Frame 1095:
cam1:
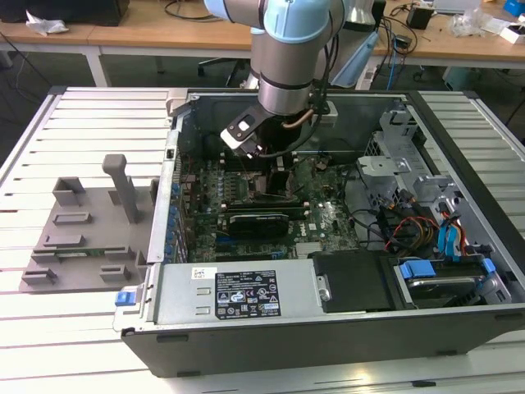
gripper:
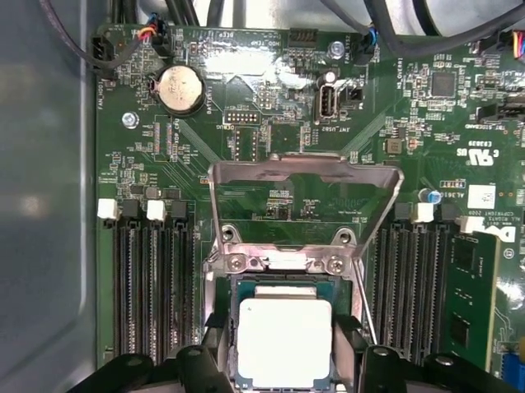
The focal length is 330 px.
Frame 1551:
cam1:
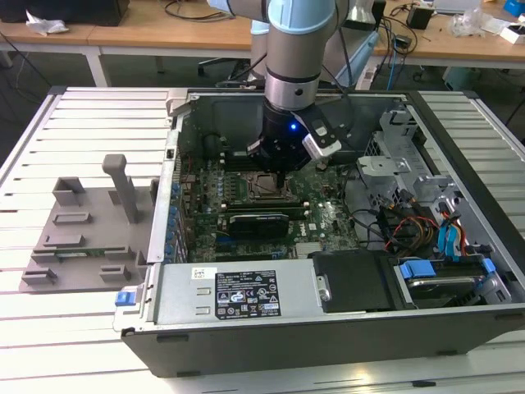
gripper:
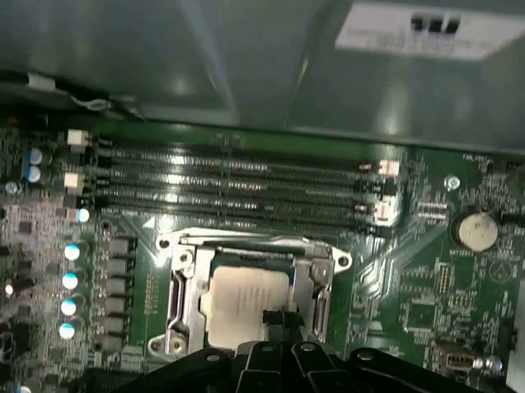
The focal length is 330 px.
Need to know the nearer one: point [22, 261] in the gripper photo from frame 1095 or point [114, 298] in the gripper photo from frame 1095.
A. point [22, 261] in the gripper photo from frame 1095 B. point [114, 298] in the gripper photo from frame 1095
A
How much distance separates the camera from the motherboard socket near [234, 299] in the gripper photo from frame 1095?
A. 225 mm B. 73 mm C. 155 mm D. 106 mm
C
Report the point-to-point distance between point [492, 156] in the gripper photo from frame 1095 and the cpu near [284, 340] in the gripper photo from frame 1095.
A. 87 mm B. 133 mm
B
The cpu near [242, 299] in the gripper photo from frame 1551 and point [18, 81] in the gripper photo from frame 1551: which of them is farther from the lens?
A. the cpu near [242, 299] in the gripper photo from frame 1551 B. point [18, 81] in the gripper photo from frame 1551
A
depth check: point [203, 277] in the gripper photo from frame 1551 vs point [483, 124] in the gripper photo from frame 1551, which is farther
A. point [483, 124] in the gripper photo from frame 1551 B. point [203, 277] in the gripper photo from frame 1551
B
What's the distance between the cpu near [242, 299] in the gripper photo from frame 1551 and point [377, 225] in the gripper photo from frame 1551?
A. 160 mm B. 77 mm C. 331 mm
B
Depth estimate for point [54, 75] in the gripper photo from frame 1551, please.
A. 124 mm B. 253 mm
A
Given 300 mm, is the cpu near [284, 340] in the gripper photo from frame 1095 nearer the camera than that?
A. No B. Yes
B
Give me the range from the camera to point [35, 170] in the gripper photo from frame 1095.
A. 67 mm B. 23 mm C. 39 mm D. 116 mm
D
